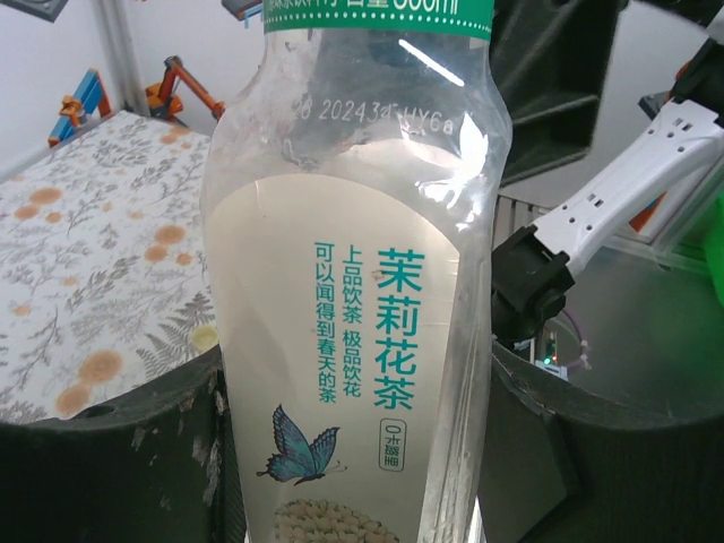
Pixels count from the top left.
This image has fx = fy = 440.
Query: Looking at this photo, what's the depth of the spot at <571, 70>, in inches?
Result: 6.5 inches.
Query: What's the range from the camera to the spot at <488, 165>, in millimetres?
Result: 72 millimetres.
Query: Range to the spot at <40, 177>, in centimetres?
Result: 67.3 centimetres.
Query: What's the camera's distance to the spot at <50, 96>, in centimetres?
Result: 73.3 centimetres.
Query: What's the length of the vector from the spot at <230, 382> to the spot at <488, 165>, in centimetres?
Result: 6.3 centimetres.
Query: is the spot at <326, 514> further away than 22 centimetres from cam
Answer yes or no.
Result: No.
